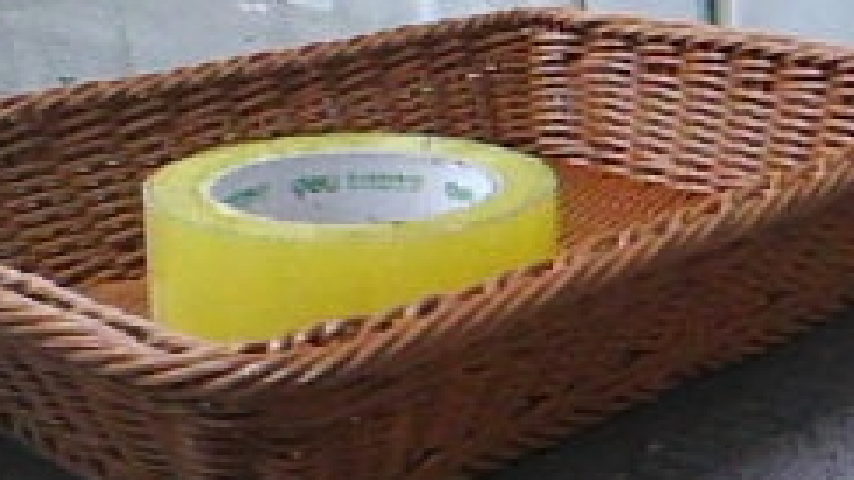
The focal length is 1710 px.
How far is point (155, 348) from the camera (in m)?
0.344
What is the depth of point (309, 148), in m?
0.497
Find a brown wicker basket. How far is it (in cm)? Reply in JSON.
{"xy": [323, 422], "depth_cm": 35.8}
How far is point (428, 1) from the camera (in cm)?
97.8
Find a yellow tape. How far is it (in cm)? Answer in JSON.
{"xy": [274, 236], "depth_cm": 41.8}
